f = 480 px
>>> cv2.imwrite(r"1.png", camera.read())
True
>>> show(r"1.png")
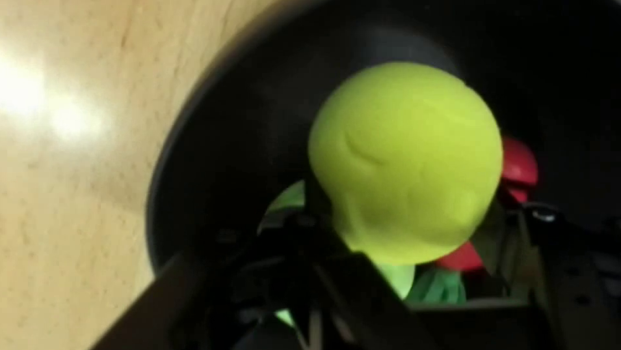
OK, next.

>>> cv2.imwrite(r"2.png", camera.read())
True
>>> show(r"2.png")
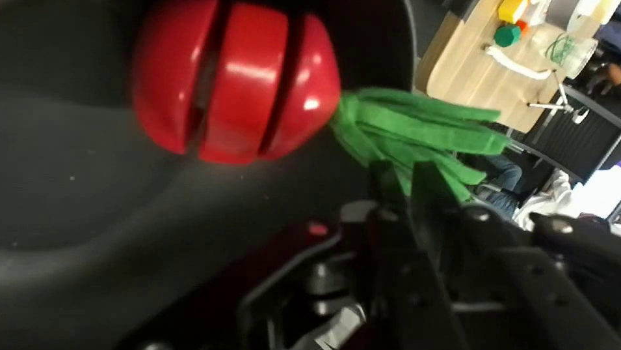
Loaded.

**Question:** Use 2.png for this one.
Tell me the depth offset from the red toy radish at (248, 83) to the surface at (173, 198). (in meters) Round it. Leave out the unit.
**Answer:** 0.07

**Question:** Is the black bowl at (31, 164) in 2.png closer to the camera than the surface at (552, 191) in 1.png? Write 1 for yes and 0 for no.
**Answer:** 1

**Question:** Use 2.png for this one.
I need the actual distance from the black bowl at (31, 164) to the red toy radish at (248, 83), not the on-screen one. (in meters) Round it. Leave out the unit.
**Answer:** 0.07

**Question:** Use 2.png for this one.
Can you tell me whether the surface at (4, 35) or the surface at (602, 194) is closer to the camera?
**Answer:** surface at (4, 35)

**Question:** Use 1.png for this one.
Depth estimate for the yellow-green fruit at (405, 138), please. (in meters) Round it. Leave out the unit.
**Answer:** 0.13

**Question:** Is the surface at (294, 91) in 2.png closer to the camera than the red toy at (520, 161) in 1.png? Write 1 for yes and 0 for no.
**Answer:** 1

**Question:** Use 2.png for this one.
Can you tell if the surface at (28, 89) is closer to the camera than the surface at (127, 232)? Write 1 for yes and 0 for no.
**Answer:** 1

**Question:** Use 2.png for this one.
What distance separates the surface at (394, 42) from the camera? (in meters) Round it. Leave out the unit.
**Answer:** 0.15

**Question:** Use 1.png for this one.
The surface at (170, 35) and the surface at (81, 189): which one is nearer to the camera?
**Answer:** surface at (170, 35)

